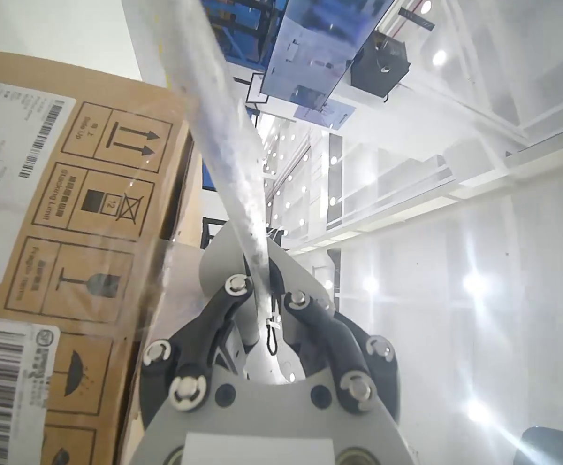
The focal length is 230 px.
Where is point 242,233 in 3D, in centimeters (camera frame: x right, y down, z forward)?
(-1.5, 0.0, 8.4)

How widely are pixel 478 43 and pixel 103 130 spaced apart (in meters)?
5.644

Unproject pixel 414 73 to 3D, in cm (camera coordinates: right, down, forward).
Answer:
(212.2, -253.3, 353.7)

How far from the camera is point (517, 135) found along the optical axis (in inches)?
142.13

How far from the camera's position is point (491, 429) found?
3.138 meters

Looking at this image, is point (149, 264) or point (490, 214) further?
point (490, 214)

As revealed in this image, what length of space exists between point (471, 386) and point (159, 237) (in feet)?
17.639

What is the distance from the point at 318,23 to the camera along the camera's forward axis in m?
1.999

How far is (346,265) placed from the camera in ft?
17.437

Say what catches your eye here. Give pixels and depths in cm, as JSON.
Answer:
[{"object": "tape", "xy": [232, 173], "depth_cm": 6.7}]

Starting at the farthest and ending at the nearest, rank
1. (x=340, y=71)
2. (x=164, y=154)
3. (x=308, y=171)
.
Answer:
(x=308, y=171) → (x=340, y=71) → (x=164, y=154)

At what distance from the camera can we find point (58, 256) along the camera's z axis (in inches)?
3.56

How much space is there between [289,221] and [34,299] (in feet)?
19.674

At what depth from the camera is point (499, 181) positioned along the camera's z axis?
3.893 m

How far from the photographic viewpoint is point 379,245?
16.538 ft

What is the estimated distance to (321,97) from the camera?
2.759 metres

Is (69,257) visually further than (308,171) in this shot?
No

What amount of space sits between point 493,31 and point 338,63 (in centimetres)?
312.0
